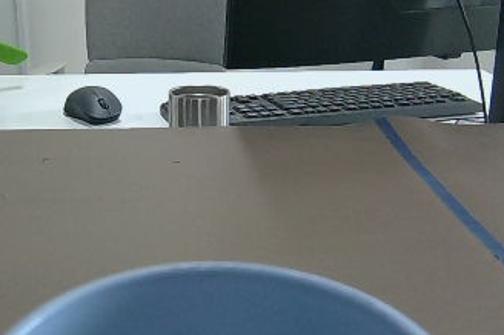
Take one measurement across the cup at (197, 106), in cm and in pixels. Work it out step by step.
Real span ≈ 5.5 cm
Endpoints: (168, 106), (228, 106)
Span in the image = 228 - 168 = 60 px
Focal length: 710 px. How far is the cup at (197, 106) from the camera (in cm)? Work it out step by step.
Distance = focal length · real span / span in the image = 710 · 5.5 / 60 = 65.1 cm
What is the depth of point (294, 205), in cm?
45.3
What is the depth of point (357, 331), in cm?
15.1
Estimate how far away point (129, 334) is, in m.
0.151
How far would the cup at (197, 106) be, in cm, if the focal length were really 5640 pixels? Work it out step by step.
Distance = focal length · real span / span in the image = 5640 · 5.5 / 60 = 517.0 cm
